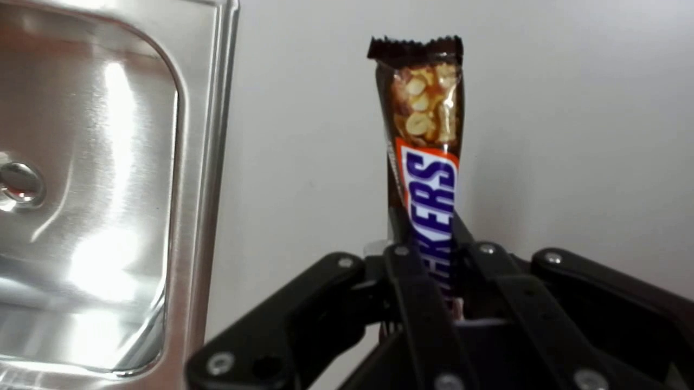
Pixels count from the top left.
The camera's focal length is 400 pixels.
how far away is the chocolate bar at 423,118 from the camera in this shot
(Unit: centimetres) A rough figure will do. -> About 14 centimetres.
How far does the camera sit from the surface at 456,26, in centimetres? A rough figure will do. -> About 27 centimetres.
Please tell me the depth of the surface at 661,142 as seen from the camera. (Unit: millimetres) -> About 295 millimetres.
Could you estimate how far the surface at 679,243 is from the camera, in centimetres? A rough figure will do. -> About 32 centimetres.
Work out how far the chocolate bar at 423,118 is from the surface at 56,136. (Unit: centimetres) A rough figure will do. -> About 40 centimetres.
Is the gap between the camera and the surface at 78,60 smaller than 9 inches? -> Nope.
